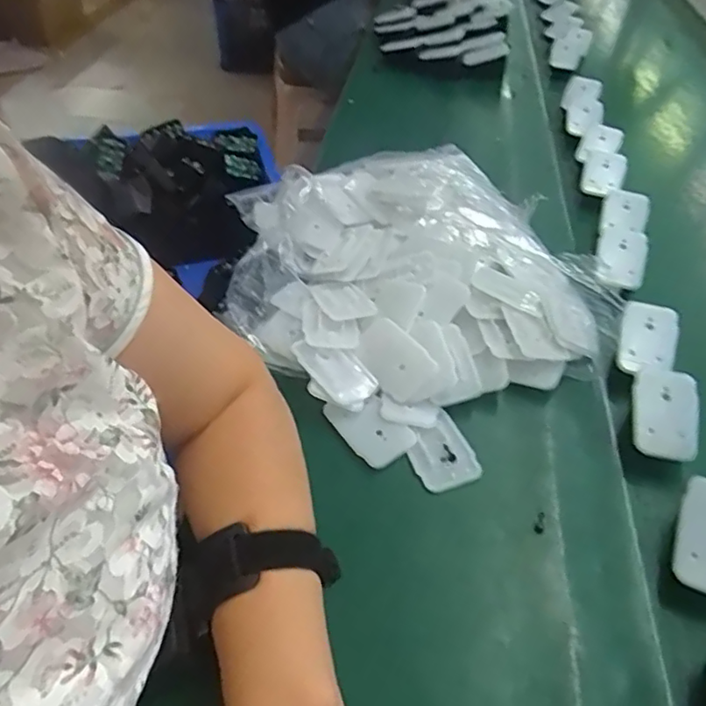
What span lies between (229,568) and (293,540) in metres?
0.04

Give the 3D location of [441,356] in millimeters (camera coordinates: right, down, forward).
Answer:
(69, 2, 458)

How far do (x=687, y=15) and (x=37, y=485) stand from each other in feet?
4.10

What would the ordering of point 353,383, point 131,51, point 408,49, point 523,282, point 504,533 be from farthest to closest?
point 131,51, point 408,49, point 523,282, point 353,383, point 504,533

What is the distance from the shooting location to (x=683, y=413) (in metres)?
0.42

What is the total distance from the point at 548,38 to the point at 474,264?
2.175 ft

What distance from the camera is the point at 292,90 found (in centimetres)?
145.4

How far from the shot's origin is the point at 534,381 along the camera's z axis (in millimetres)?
458

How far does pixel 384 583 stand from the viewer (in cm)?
36.7

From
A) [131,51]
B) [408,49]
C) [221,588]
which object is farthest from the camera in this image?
[131,51]

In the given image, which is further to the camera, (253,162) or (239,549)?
(253,162)

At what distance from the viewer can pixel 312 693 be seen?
27.4cm

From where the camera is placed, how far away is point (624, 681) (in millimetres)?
322

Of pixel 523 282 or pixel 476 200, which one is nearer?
pixel 523 282

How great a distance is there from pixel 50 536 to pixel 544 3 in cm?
119.1

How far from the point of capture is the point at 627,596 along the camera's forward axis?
0.35 metres

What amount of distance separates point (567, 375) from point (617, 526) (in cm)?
13.5

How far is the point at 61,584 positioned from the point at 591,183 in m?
0.64

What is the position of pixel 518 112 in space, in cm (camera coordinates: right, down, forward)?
(24.9, -36.1, 86.9)

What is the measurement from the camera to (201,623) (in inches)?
12.28

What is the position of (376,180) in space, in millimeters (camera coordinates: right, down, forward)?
(24, -175, 595)

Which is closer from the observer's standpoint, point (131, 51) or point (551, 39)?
point (551, 39)

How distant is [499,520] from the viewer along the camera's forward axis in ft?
1.28
